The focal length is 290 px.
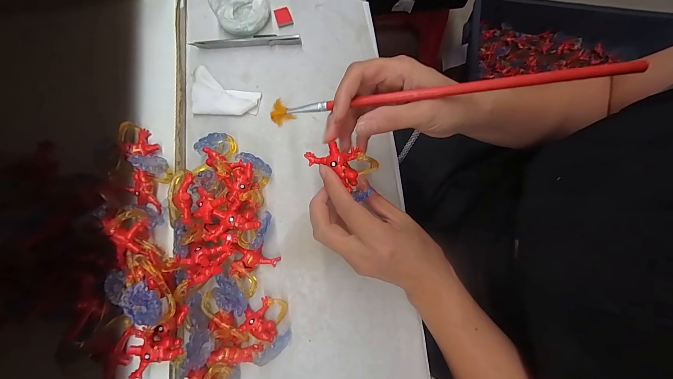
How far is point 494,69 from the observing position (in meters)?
0.89

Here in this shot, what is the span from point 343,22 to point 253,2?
0.11 m

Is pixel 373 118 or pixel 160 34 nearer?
pixel 373 118

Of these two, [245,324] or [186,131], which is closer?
[245,324]

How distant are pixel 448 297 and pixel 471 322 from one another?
1.26 inches

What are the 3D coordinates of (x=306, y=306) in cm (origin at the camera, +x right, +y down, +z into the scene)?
(-2.9, 11.5, 28.5)

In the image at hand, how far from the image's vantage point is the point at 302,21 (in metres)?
0.35

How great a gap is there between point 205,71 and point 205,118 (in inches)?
2.25

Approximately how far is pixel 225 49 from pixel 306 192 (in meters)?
0.20

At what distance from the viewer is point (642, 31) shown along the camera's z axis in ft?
2.91

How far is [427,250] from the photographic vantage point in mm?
231

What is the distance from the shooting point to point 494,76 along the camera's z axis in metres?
0.89

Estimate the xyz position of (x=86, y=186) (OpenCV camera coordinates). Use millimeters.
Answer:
(-230, -3, 267)

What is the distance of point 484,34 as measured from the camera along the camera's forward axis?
978 millimetres

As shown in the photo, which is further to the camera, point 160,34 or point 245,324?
point 160,34

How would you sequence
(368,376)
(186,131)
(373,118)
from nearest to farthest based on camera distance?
(373,118) → (368,376) → (186,131)

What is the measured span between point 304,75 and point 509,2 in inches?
36.12

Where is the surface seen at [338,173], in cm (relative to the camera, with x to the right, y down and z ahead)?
(0.2, -1.3, 22.8)

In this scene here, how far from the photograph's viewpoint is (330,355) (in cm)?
27.5

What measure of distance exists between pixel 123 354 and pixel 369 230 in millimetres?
250

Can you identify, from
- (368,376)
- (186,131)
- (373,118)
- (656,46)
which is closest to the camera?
(373,118)

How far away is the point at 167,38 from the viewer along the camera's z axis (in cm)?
33.1

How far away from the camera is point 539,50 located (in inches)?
36.69
